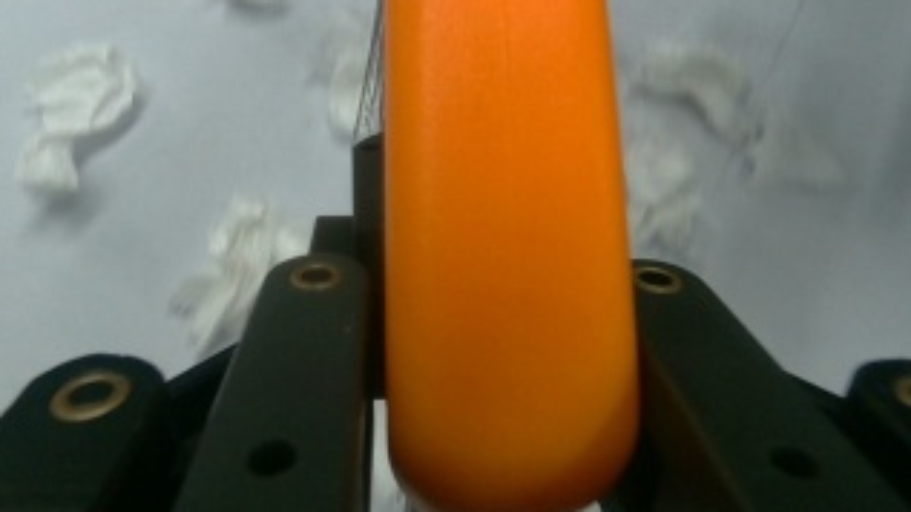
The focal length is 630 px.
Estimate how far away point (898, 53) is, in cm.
28.8
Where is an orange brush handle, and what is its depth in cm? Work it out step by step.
Position in the image: (512, 340)
Edges: (386, 214), (625, 208)
Size in the image = √((625 − 386)² + (214 − 208)²) = 239 px
Real size ≈ 2.9 cm
Depth = focal length × real size ÷ size in the image = 630 × 2.9 ÷ 239 = 7.6 cm
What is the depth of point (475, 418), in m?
0.07
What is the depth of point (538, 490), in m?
0.07
